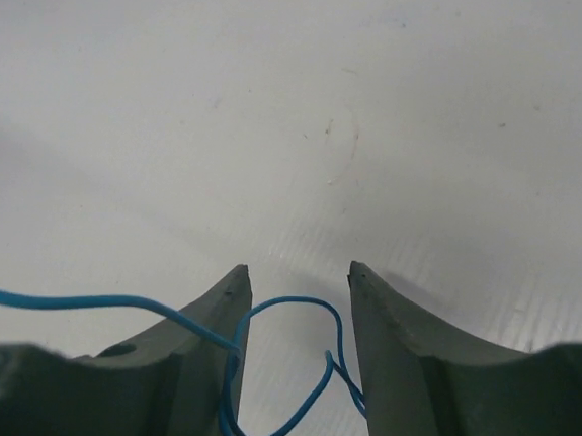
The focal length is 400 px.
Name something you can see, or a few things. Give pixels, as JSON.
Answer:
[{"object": "blue wire", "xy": [283, 306]}]

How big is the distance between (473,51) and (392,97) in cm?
4.6

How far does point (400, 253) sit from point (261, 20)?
0.171m

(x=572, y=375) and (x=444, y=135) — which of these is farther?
(x=444, y=135)

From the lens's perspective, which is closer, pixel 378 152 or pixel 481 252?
pixel 481 252

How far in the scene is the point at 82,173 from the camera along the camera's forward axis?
0.280 m

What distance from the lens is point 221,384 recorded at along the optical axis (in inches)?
3.89

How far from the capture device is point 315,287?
201 mm

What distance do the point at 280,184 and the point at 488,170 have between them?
10.6 centimetres

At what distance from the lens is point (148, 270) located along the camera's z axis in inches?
9.51

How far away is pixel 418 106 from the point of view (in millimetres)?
202

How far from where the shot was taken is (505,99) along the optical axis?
7.36 inches

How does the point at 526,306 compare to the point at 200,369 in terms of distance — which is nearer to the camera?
the point at 200,369

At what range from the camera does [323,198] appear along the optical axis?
0.210 meters

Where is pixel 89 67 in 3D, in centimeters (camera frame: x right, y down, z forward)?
(-15.1, -11.3, 30.2)

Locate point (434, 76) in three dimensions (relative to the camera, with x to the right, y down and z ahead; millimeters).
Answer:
(74, -73, 203)

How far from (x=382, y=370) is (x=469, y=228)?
0.356 ft

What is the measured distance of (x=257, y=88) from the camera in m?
0.241
